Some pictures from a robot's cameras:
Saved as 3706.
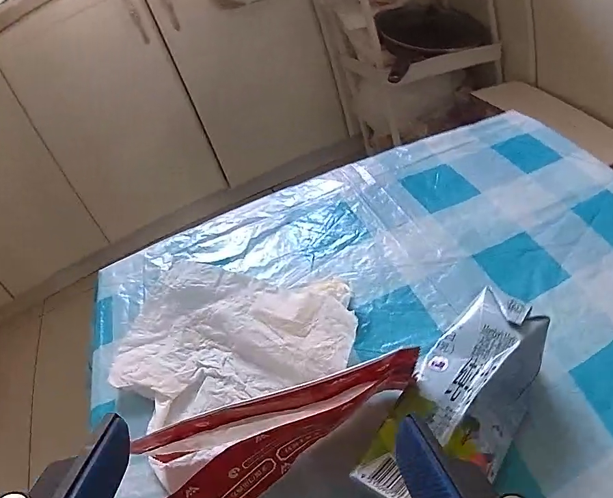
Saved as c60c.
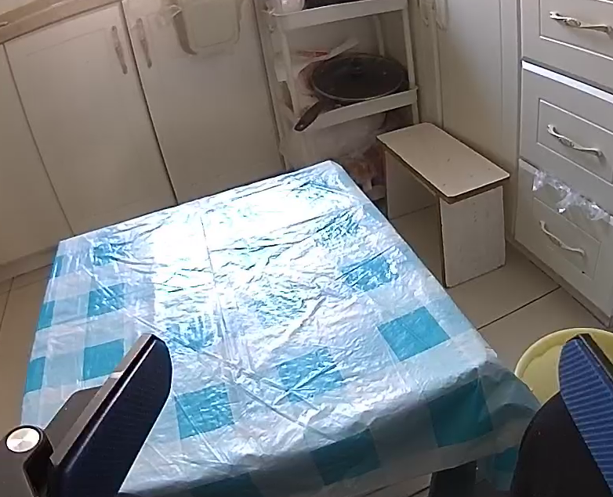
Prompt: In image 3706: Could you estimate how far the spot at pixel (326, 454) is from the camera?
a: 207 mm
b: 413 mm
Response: a: 207 mm

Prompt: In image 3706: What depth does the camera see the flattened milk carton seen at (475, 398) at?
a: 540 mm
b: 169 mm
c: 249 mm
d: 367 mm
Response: b: 169 mm

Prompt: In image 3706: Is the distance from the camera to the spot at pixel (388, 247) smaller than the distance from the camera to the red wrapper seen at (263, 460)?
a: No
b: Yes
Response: a: No

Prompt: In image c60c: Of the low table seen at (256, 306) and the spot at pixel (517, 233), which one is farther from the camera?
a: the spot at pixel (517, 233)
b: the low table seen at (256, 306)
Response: a: the spot at pixel (517, 233)

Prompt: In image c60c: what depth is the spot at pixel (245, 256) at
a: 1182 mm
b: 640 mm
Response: b: 640 mm

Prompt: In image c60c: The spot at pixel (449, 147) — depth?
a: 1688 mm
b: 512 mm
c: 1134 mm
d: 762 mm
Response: c: 1134 mm

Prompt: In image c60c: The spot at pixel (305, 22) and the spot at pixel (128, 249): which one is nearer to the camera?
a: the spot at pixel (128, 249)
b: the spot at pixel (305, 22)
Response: a: the spot at pixel (128, 249)

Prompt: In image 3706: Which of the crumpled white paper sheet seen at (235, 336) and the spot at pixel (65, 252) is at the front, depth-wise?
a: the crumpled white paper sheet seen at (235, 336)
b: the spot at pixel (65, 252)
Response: a: the crumpled white paper sheet seen at (235, 336)

